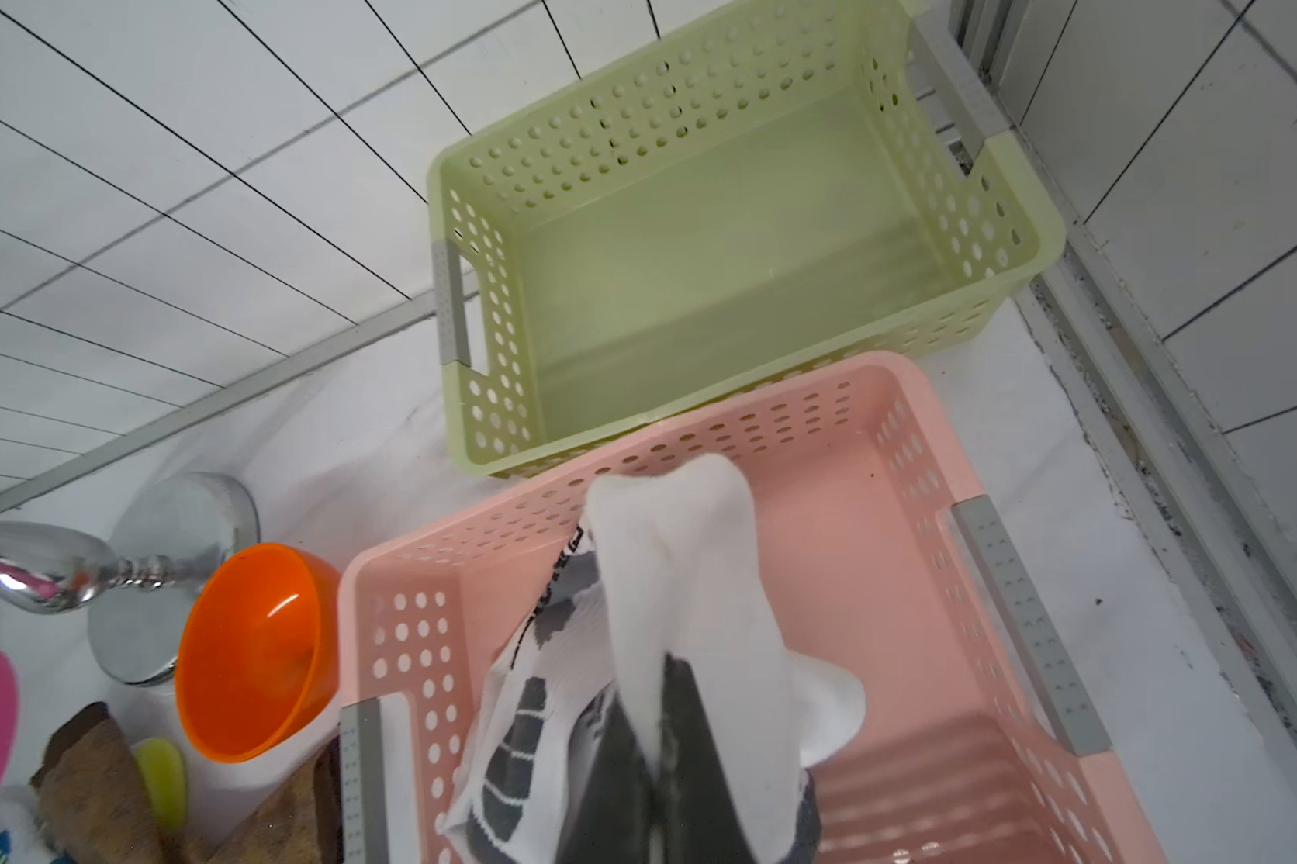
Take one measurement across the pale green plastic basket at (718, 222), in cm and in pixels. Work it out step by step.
Actual span ~ 29.8 cm
Opposite edges: (443, 376), (988, 98)
Span in the image = sqrt((988 - 443)**2 + (376 - 98)**2) = 612 px
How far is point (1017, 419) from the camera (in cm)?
27.1
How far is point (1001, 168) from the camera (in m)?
0.23
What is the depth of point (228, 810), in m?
0.34
